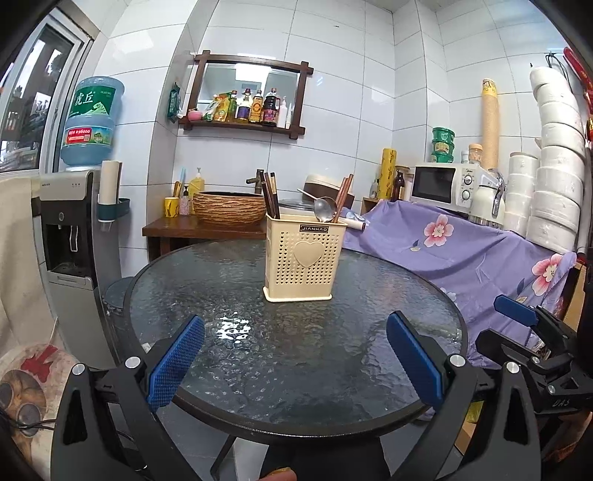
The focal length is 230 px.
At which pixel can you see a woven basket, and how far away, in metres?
(229,207), 0.944 metres

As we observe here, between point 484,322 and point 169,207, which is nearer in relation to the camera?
point 484,322

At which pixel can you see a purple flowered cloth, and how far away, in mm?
[463, 259], 697 mm

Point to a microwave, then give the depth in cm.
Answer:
(443, 183), 95.8 cm

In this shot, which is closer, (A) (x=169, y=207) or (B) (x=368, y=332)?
(B) (x=368, y=332)

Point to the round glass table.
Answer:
(259, 351)

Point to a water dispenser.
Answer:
(70,237)

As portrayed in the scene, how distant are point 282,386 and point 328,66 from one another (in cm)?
177.2

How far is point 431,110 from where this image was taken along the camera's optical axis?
1.097 meters

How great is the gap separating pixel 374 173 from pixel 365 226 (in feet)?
2.311

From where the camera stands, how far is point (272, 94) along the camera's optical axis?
1118 mm

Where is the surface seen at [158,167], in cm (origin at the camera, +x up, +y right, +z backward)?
(41.7, -69.7, -94.0)

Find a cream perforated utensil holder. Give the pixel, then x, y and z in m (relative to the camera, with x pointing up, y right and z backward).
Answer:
(304,256), at (-0.013, 0.015, -0.411)

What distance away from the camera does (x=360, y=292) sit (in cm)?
50.9

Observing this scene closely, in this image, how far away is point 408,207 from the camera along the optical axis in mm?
1109

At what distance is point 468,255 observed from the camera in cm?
68.3

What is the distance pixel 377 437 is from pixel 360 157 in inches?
62.91

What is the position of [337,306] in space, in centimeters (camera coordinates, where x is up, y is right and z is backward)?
(-11.3, 8.0, -43.8)

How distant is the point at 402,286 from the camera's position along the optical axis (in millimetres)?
568

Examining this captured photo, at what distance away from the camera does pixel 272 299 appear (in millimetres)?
426

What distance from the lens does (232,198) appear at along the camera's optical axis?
940 mm

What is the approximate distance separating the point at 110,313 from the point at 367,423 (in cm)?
97.2

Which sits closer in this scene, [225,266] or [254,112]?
[225,266]
